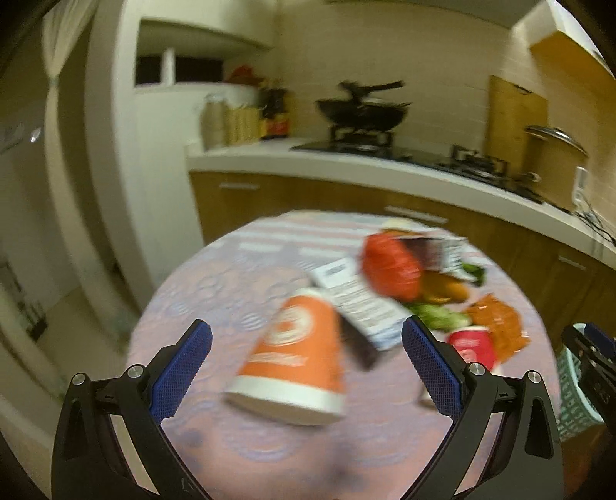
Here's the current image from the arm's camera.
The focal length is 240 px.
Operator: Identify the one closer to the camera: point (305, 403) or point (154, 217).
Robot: Point (305, 403).
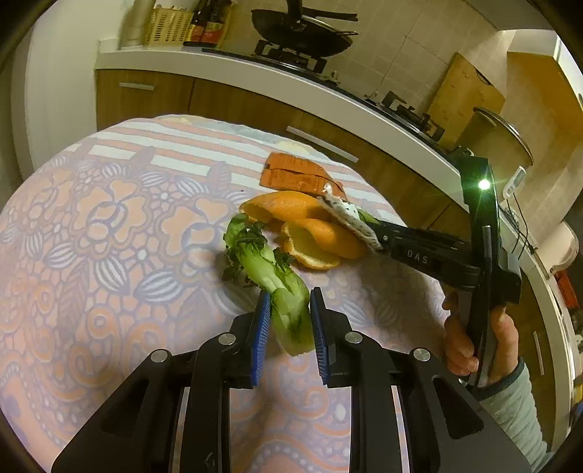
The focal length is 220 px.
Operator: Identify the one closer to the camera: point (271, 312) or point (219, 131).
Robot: Point (271, 312).
